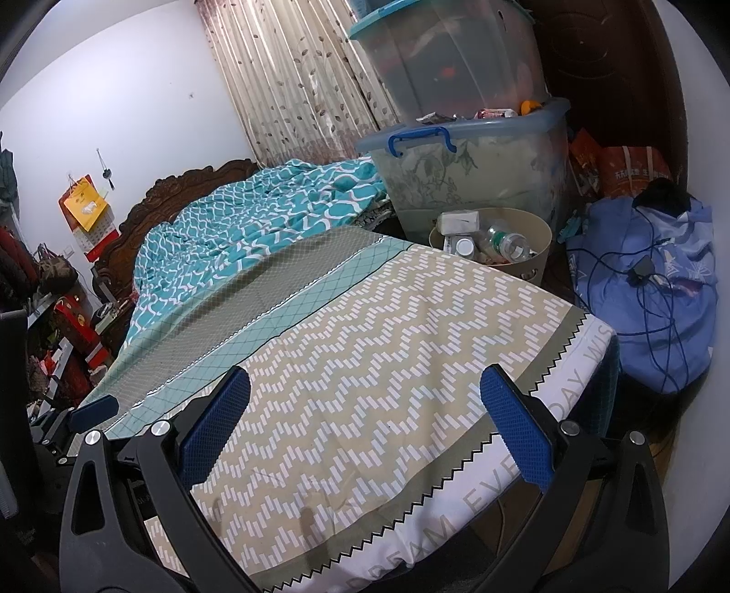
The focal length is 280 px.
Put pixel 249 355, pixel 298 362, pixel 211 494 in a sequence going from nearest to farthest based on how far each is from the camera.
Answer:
pixel 211 494 < pixel 298 362 < pixel 249 355

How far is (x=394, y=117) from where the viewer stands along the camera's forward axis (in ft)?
3.971

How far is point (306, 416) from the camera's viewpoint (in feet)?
0.836

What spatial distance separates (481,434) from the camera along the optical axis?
184 mm

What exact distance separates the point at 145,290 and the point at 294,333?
1.237 m

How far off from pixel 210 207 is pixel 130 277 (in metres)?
0.910

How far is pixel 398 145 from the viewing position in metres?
0.532

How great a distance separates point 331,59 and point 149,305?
1505mm

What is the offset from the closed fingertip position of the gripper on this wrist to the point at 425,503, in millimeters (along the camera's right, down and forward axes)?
(42, 113, 26)

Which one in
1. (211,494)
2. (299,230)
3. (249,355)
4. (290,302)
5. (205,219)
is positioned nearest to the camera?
(211,494)

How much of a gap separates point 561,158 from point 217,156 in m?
2.577

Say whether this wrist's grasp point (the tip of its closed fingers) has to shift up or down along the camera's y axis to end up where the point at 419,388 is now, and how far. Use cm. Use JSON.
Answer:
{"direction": "down", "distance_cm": 4.7}

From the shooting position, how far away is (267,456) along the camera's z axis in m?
0.228

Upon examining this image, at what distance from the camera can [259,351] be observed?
1.228 feet

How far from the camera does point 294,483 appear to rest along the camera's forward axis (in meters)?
0.199

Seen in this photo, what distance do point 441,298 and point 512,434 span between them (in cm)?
26.2

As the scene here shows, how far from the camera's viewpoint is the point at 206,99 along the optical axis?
183.9 cm

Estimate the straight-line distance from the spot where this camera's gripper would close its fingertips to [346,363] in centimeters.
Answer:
17.7

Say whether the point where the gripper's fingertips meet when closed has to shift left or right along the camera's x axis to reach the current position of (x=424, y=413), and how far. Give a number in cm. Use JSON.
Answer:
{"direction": "right", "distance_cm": 4.8}

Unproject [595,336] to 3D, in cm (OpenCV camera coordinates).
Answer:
(22.1, 4.1, 20.0)

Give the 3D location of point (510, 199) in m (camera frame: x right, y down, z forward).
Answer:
(0.284, -0.182, 0.470)

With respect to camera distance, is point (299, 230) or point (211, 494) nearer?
point (211, 494)

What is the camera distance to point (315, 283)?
48.6cm

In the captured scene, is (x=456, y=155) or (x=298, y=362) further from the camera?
(x=456, y=155)

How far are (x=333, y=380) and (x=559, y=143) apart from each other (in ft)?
2.361

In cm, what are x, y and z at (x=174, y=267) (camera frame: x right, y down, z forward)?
(-100.2, -14.0, 124.7)

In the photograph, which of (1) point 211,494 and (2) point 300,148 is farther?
(2) point 300,148
